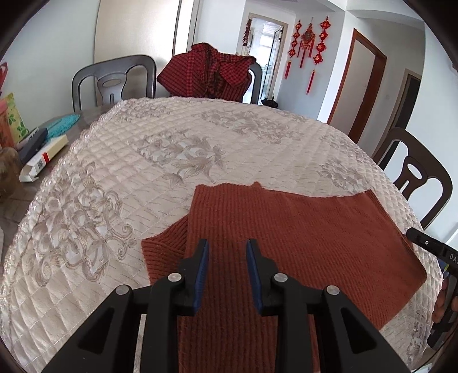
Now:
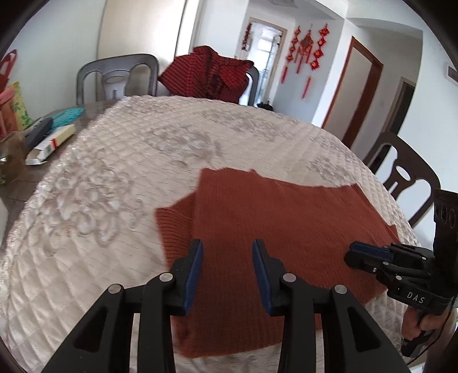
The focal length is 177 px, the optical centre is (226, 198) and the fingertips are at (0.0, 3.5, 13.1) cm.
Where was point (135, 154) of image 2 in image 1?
[126, 168]
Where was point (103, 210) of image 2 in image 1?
[91, 238]
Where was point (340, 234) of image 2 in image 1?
[353, 253]
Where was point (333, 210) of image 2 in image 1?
[347, 226]
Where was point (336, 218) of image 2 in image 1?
[351, 236]
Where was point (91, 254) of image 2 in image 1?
[79, 288]
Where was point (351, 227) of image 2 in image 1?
[365, 243]
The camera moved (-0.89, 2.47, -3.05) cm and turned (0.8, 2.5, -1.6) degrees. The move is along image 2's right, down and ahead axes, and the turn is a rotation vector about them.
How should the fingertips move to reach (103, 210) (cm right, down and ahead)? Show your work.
Same point in image 1: (91, 238)
Lens distortion: too large to triangulate
Depth ≈ 16.2 cm
Right of the camera ≈ -13.5 cm
Down from the camera ≈ 1.4 cm
Offset = (right, down, depth) − fingertips = (-13.5, 1.4, 16.2) − (0.0, 3.5, 13.1) = (-13.5, -2.1, 3.1) cm
Between the fingers? no
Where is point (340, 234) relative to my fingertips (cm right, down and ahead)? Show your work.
Same point in image 1: (353, 253)
Lens distortion: too large to triangulate
Depth ≈ 17.8 cm
Right of the camera ≈ 13.8 cm
Down from the camera ≈ 4.3 cm
Offset = (right, down, depth) − fingertips = (13.8, 4.3, 17.8) − (0.0, 3.5, 13.1) = (13.8, 0.8, 4.7) cm
Between the fingers? no
